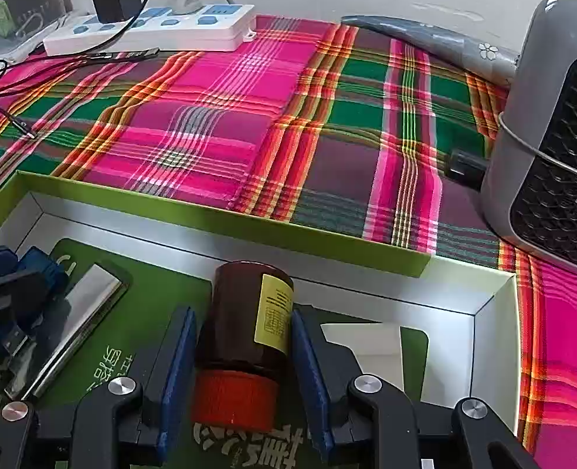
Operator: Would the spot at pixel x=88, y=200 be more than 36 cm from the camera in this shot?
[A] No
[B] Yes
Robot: A
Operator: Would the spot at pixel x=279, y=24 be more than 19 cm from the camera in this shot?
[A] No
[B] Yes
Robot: B
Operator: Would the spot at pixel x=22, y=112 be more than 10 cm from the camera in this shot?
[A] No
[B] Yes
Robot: B
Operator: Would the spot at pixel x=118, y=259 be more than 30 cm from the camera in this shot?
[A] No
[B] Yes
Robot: A
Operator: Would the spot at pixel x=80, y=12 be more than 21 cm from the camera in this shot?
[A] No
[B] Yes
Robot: B
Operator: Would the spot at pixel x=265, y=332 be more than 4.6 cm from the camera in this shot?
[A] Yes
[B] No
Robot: A
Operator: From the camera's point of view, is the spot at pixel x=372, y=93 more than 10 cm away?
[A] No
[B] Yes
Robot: B
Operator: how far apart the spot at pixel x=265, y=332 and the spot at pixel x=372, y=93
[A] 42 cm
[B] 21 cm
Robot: B
